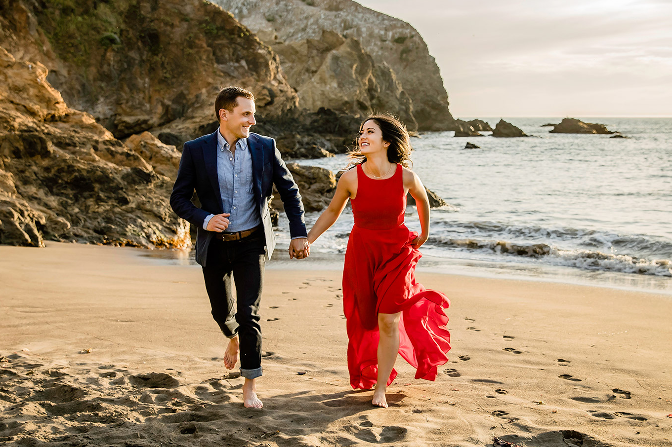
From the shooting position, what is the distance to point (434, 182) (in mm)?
23724

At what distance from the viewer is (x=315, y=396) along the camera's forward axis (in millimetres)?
3734

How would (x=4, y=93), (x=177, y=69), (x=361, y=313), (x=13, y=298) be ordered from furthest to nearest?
(x=177, y=69) > (x=4, y=93) > (x=13, y=298) > (x=361, y=313)

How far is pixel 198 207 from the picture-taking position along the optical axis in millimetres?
3407

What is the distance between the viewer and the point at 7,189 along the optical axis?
920cm

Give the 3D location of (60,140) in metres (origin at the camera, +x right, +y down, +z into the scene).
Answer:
(-4.80, -1.46, 10.69)

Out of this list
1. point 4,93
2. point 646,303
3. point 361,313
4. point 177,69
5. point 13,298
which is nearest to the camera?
point 361,313

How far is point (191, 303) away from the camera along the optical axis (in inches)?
240

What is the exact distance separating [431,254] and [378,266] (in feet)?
24.3

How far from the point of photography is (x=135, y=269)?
304 inches

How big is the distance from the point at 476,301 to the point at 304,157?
28.5 meters

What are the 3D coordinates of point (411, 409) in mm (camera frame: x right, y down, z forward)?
(450, 1103, 3533)

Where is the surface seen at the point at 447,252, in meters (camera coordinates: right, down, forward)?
(2.09, 0.55, 11.01)

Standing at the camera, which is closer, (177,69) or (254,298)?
(254,298)

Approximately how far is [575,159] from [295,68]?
1457 inches

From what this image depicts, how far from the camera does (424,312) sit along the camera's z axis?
3.85 m

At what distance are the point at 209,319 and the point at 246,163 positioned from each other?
2.41m

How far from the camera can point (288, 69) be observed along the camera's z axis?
213 ft

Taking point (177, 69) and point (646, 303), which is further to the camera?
point (177, 69)

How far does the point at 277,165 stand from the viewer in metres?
3.56

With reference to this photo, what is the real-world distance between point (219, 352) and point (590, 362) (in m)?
2.83

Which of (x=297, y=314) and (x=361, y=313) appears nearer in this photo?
(x=361, y=313)

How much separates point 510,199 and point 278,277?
1163 cm
